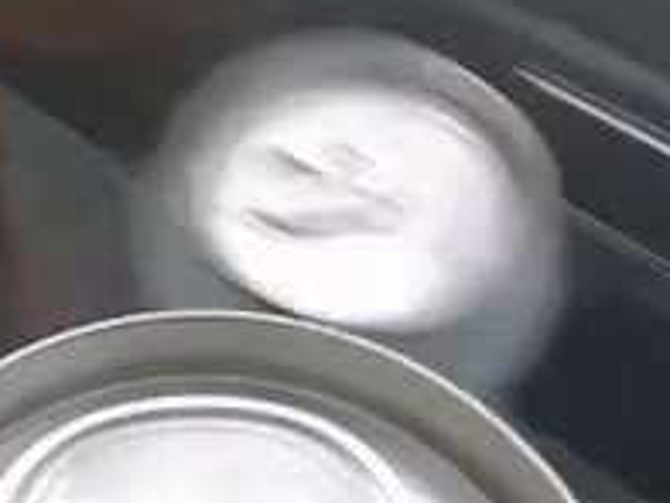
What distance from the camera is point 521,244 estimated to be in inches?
6.94

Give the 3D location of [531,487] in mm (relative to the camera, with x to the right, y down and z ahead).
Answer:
(14, 17, 84)

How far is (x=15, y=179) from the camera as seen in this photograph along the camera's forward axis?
0.33m

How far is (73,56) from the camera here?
1.190 feet

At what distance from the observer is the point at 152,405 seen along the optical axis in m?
0.08

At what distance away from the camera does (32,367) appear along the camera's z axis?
3.27 inches

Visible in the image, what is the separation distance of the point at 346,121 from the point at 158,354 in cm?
10.3

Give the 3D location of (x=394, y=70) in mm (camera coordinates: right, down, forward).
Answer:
(8, -29, 189)

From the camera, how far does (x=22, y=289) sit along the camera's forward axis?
1.013ft

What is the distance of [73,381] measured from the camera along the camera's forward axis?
8.4 centimetres

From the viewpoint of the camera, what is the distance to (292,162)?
0.18 meters

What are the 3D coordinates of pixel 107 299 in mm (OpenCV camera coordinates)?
(-64, 13, 310)

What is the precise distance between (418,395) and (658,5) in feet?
1.11

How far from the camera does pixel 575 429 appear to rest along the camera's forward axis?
302mm
